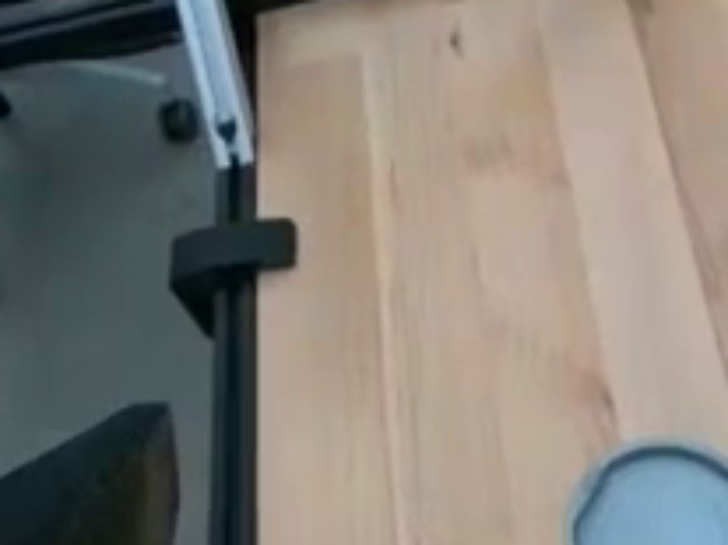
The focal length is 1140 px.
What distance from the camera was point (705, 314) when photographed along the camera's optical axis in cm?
46.7

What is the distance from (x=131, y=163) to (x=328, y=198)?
1.32 meters

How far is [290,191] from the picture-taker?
560 mm

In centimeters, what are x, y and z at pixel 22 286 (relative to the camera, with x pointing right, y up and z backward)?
(-50.2, -2.0, -172.9)

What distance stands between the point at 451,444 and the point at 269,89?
23.3 centimetres

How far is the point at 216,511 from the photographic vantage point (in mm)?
473

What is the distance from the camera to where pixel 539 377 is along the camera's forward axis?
46.9 cm

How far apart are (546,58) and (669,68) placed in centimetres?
6.2

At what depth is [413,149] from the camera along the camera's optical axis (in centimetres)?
55.5

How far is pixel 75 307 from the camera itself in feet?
5.50

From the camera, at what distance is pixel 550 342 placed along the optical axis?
0.48m

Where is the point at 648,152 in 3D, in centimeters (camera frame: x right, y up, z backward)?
(13.3, 5.5, -52.0)

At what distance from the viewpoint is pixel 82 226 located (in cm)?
176.5

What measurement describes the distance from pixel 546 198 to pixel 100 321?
122.7 cm

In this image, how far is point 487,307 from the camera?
49.5cm

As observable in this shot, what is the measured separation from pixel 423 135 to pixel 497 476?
0.608ft

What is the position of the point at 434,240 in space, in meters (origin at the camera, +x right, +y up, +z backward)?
(0.033, 0.015, -0.522)
